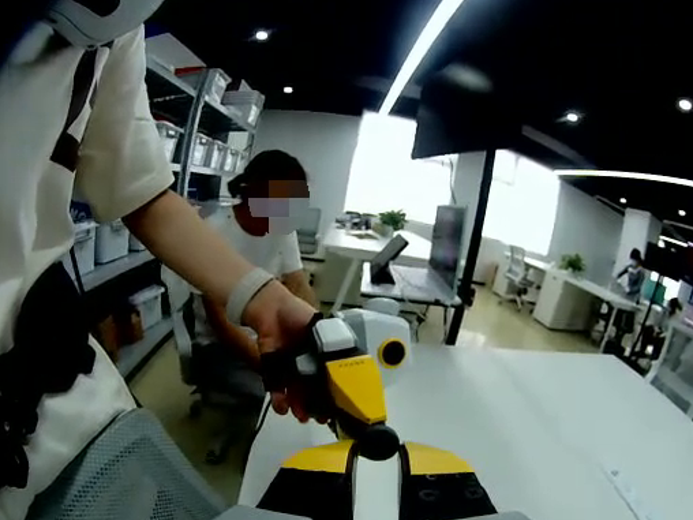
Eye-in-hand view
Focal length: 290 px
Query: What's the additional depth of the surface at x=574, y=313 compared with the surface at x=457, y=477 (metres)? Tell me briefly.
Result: About 3.08 metres further away.
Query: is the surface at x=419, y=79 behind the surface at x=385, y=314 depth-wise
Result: yes
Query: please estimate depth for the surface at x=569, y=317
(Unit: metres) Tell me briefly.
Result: 3.16 metres or so.
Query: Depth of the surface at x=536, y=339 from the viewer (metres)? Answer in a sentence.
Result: It's about 2.84 metres away.
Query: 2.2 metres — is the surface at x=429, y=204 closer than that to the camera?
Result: no
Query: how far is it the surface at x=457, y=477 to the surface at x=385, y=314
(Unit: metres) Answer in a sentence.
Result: I'd say 0.20 metres.
